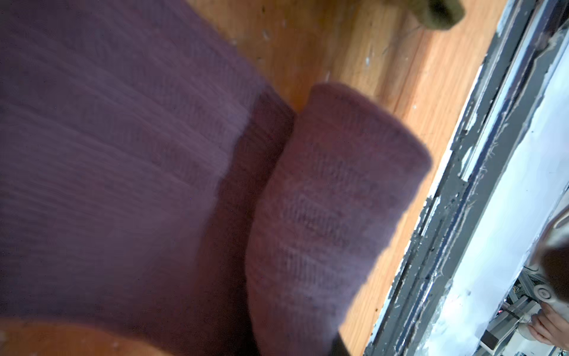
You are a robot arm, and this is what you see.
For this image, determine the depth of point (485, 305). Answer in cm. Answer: The distance from the camera to point (485, 305) is 37.4 cm.
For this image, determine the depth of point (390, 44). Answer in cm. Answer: The distance from the camera to point (390, 44) is 9.1 cm.
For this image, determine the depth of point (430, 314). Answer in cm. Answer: The distance from the camera to point (430, 314) is 23.4 cm.
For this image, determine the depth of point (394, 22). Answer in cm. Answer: The distance from the camera to point (394, 22) is 8.9 cm.
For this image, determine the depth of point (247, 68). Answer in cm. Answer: The distance from the camera to point (247, 68) is 6.6 cm.
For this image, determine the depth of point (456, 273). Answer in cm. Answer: The distance from the camera to point (456, 273) is 23.7 cm.
